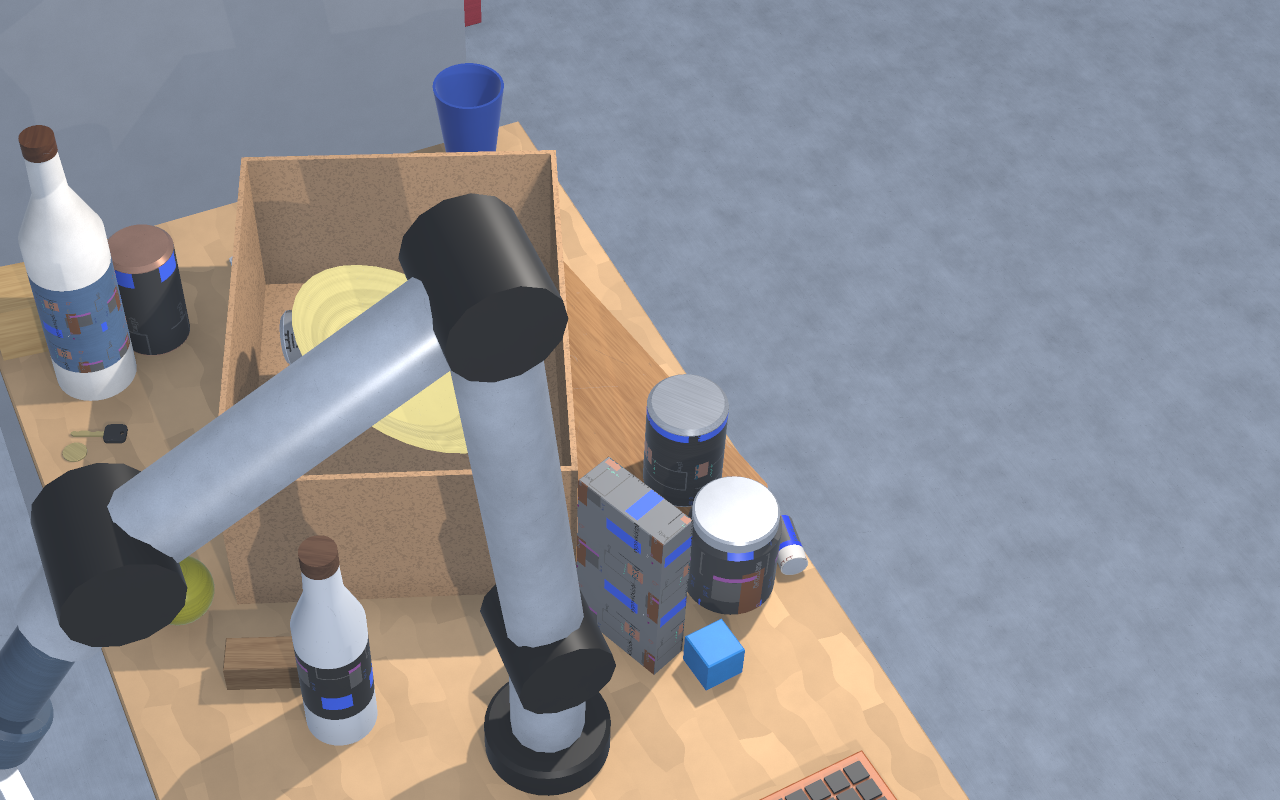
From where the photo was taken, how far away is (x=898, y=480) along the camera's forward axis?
2.830m

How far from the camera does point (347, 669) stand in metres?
1.563

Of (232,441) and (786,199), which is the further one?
(786,199)

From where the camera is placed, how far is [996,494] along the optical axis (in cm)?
281.9

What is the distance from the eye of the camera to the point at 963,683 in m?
2.603

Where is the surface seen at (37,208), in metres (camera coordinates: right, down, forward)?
(-0.531, -0.169, 1.724)

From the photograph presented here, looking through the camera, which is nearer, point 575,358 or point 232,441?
point 232,441

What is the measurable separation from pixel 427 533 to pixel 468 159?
1.325 feet

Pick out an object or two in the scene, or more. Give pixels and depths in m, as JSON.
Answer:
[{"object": "battery", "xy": [791, 549], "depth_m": 1.761}, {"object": "bottle", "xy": [72, 278], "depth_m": 1.761}]

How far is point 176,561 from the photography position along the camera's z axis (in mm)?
1241

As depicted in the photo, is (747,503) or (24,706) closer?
(24,706)

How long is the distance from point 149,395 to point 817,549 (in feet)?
3.733

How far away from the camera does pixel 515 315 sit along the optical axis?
118.1 centimetres

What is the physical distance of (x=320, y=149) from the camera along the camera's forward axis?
2318 millimetres

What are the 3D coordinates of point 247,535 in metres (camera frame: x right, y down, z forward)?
(-0.333, 0.115, 1.659)

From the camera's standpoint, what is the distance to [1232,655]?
2648 millimetres

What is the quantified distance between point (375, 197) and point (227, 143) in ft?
1.352

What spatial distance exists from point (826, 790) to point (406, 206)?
0.712 m
